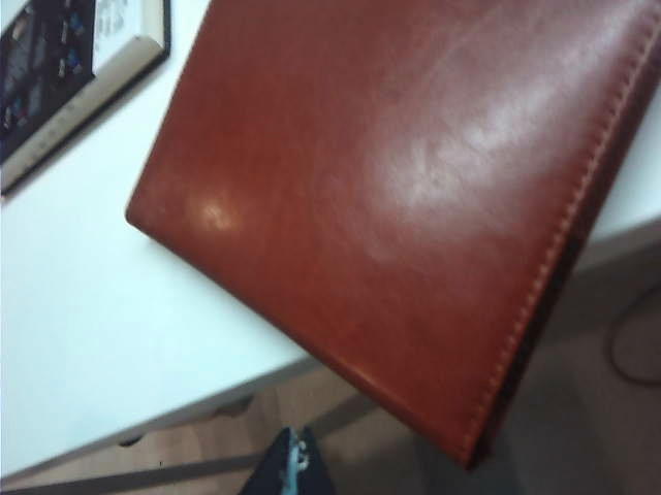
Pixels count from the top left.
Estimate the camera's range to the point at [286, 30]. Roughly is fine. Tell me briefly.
About 21 centimeters.
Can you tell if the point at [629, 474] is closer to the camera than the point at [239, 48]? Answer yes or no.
no
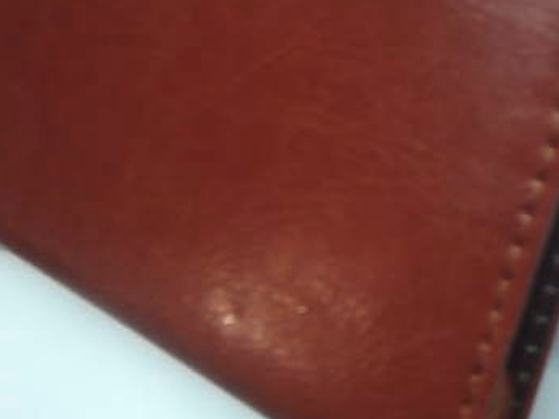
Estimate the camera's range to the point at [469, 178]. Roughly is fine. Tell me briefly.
About 9 centimeters.
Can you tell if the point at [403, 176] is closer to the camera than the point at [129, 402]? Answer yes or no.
yes
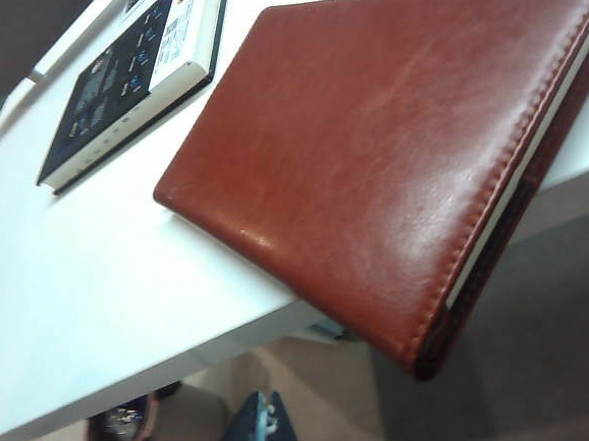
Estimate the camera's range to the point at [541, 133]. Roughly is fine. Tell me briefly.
About 15 centimeters.
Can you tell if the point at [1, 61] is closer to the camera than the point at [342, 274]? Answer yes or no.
no
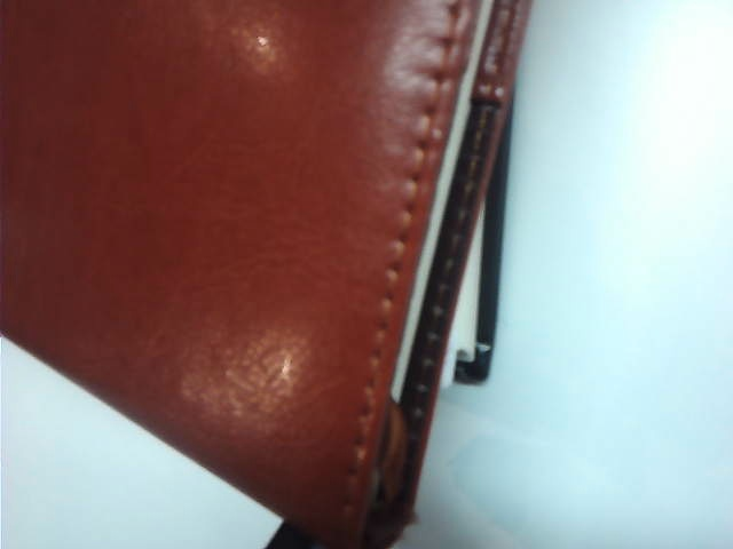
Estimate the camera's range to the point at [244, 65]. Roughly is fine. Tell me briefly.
About 8 centimeters.
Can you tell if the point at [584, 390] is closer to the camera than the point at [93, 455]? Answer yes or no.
yes
